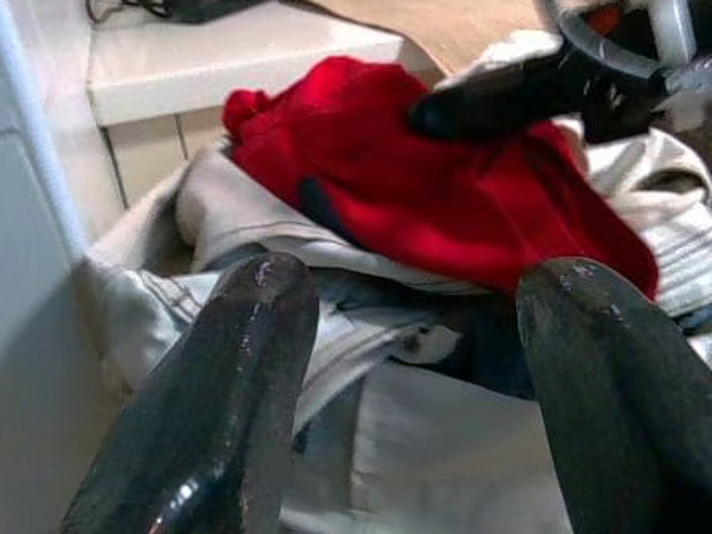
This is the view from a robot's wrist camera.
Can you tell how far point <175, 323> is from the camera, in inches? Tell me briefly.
The range from the camera to point <175, 323> is 12.0 inches.
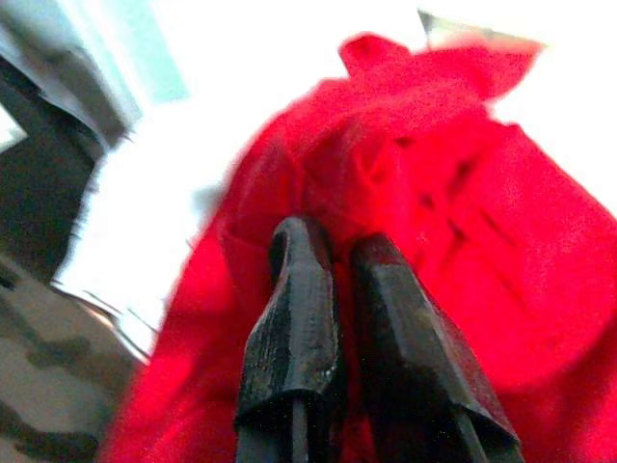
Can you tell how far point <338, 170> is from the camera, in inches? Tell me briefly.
The range from the camera to point <338, 170> is 3.8 inches.
